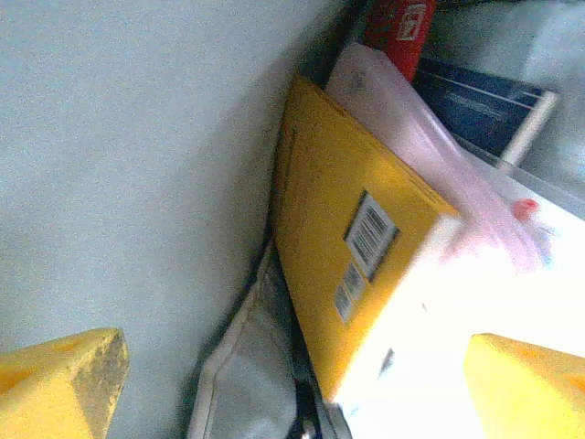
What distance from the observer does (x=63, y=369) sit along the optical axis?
0.070 meters

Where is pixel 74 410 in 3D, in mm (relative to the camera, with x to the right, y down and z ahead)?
(-45, 39, 74)

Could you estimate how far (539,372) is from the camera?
0.227ft

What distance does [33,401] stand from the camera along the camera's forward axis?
62 mm

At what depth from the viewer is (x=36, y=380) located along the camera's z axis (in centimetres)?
6.5

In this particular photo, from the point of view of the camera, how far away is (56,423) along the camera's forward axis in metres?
0.069

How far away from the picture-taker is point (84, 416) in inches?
3.04

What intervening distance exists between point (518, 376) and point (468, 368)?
0.062ft

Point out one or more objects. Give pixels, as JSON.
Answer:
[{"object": "barcode", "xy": [356, 238]}]

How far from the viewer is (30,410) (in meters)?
0.062

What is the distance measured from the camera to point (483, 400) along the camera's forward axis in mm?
87

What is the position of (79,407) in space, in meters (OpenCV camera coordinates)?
(-0.045, 0.040, 0.076)
